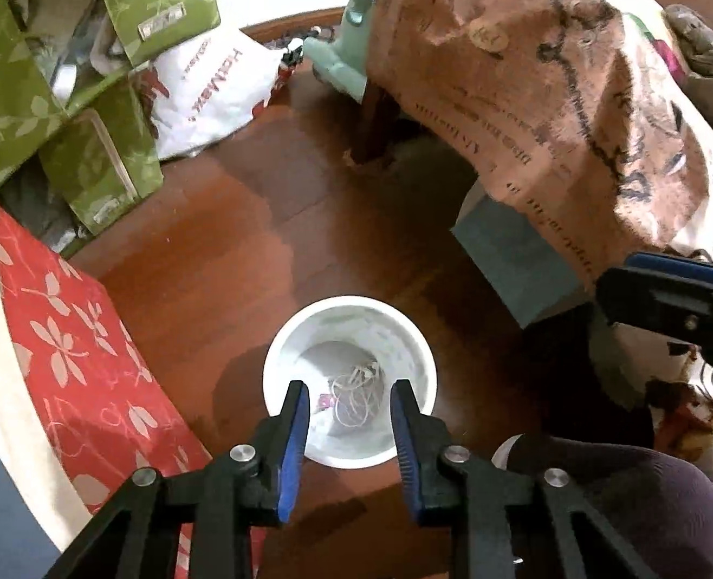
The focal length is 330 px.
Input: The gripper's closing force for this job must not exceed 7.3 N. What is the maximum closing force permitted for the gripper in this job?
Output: The maximum permitted closing force is 7.3 N.
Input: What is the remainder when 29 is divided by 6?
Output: The remainder is five.
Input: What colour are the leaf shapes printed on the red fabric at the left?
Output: The leaf shapes on the red fabric are cream-coloured.
Input: What is the distance between the camera and the grey-blue box at 513,251? Give it in inches.
Output: 20.9
Input: Tell me the distance from the viewpoint to the small pink scrap at 325,403. Give it in inches.
Output: 19.4
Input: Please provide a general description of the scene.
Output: The view looks down on a cluttered room with a wooden floor, where a round container sits between the jaws of a gripper. Patterned fabric, storage boxes and a plastic bag surround the open area of floor. Part of a person's clothed leg appears to be visible near the lower right corner.
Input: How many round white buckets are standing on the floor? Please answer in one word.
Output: One
Input: The white bin at 275,370 or the point at 252,377: which one is farther away from the camera?
Output: point at 252,377
Input: What is the Euclidean distance between the grey-blue box at 513,251 and the brown printed cloth at 540,94? Give it in inches.
Output: 13.4
